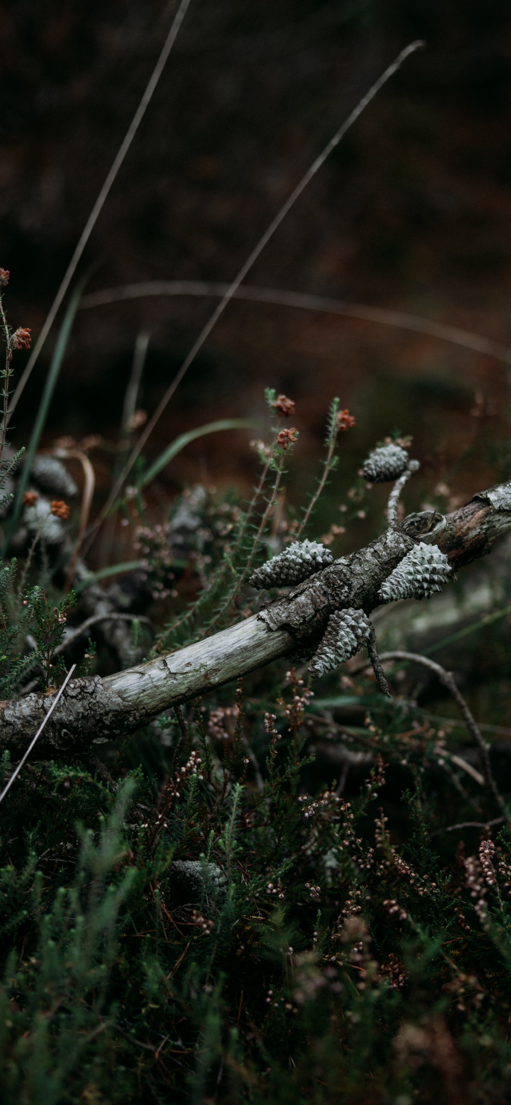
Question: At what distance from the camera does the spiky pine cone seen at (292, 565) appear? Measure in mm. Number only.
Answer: 382

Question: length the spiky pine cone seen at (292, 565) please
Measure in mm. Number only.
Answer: 45

